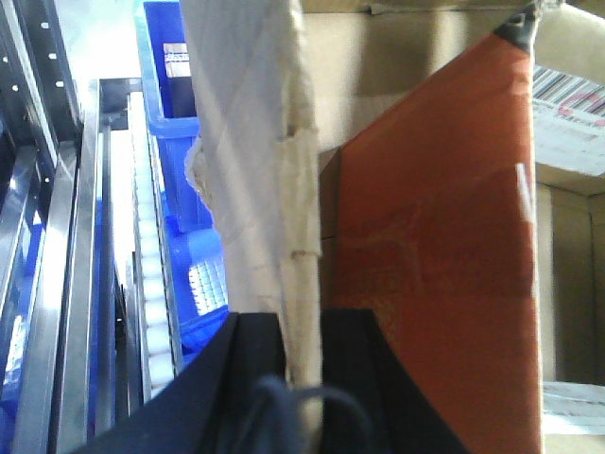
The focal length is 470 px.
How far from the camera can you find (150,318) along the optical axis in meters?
0.499

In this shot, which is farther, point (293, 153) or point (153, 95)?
point (153, 95)

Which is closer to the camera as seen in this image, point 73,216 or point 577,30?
point 577,30

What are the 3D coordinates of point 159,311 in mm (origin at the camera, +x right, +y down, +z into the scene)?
(-142, 112, 504)

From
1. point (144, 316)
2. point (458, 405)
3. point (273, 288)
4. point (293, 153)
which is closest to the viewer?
point (293, 153)

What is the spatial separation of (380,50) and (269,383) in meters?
0.268

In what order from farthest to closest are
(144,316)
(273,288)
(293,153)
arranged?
1. (144,316)
2. (273,288)
3. (293,153)

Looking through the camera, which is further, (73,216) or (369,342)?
(73,216)

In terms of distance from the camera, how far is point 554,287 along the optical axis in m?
0.306

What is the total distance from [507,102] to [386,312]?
0.095 meters

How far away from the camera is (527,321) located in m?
0.122

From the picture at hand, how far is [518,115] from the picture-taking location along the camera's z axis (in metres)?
0.127

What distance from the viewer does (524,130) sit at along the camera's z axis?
12.5 centimetres

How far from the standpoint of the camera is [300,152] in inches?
3.29

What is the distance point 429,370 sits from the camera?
0.528ft

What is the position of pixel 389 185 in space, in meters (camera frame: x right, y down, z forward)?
(0.040, -0.009, 0.192)

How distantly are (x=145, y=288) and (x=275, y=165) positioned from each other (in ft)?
1.574

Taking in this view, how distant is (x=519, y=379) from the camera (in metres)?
0.123

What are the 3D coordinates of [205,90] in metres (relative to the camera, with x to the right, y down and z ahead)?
(-0.033, -0.044, 0.177)

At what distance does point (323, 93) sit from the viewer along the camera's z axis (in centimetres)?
29.4

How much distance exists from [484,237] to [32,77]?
709mm

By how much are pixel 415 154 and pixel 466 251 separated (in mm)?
46

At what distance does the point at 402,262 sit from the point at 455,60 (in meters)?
0.075
